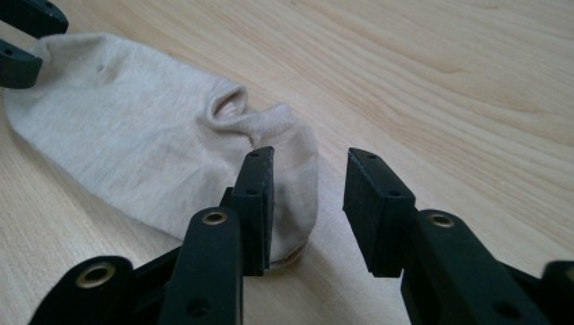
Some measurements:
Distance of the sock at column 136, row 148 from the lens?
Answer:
5.1 in
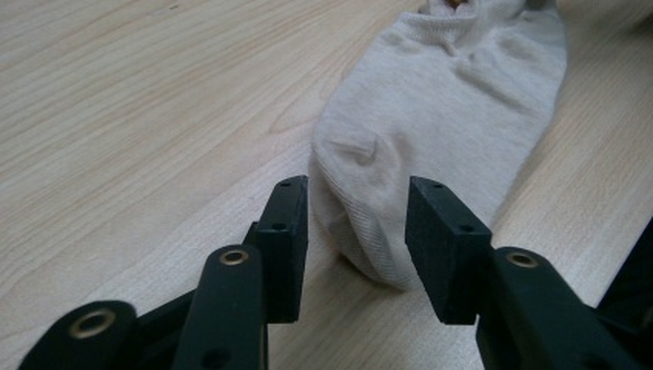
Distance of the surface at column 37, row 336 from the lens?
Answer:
4.4 in
